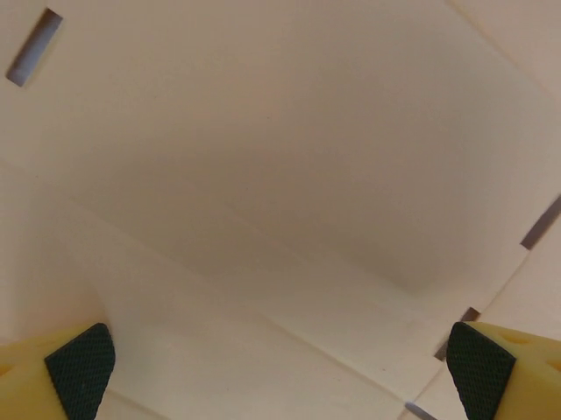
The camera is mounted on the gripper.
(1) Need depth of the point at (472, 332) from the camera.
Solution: 8.1 cm
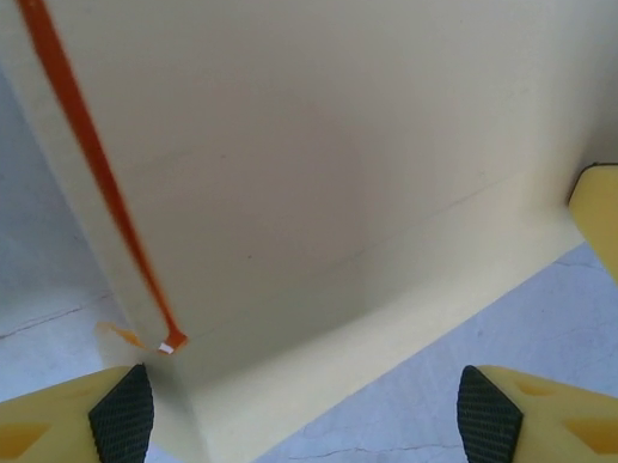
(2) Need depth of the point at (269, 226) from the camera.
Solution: 9.1 cm
